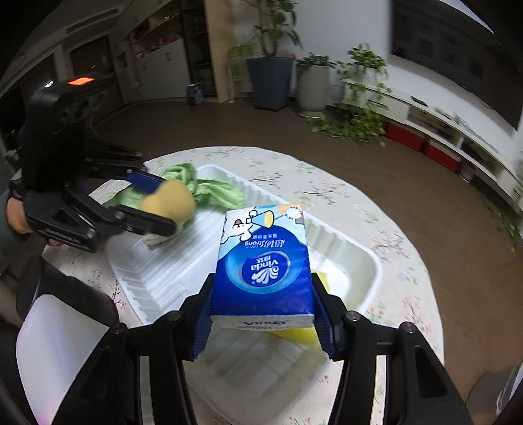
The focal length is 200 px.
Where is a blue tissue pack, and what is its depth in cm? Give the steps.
Pixel: (263, 265)
Edge pixels: (216, 270), (309, 265)
Size in the image = sqrt((309 - 216)^2 + (270 - 265)^2) = 93 px
Actual size: about 5.0 cm
Depth = focal length * actual size / size in the image = 200 * 5.0 / 93 = 10.8 cm
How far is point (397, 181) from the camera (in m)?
0.984
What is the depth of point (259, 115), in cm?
161.3
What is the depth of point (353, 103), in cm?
116.8
